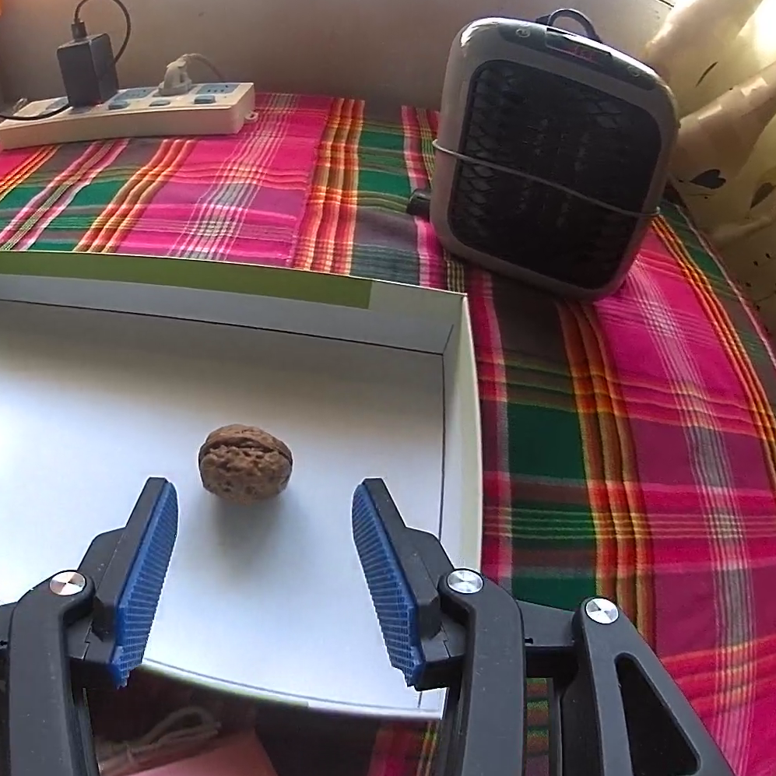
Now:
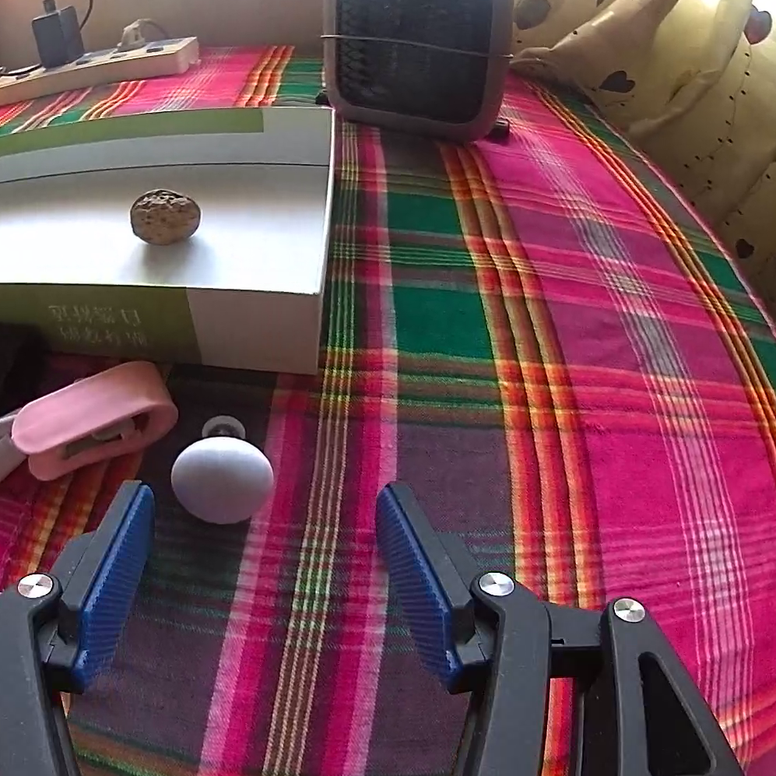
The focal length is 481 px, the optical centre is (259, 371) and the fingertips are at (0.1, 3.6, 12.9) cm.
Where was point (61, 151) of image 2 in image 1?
[92, 284]
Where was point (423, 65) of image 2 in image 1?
[558, 213]
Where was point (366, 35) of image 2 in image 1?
[496, 162]
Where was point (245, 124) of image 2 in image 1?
[343, 296]
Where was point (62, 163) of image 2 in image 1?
[94, 298]
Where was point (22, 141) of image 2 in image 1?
[40, 260]
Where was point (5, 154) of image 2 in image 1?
[21, 273]
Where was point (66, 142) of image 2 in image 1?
[99, 272]
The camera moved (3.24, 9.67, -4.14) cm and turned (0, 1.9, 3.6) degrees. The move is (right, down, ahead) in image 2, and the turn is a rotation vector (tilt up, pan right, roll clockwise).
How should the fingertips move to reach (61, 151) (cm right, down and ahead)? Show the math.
Same point in image 1: (92, 284)
Lens distortion: too large to triangulate
Depth ≈ 24.9 cm
Right of the camera ≈ -11.9 cm
Down from the camera ≈ -13.2 cm
Offset = (right, down, depth) − fingertips = (-11.9, -13.2, 24.9) − (0.1, 3.6, 12.9) = (-12.0, -16.8, 12.0) cm
Would the fingertips close on that exact spot? no
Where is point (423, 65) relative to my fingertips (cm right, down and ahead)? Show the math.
Same point in image 1: (558, 213)
Lens distortion: too large to triangulate
Depth ≈ 22.7 cm
Right of the camera ≈ 9.5 cm
Down from the camera ≈ -17.8 cm
Offset = (right, down, depth) − fingertips = (9.5, -17.8, 22.7) − (0.1, 3.6, 12.9) = (9.4, -21.4, 9.8) cm
Would the fingertips close on that exact spot? no
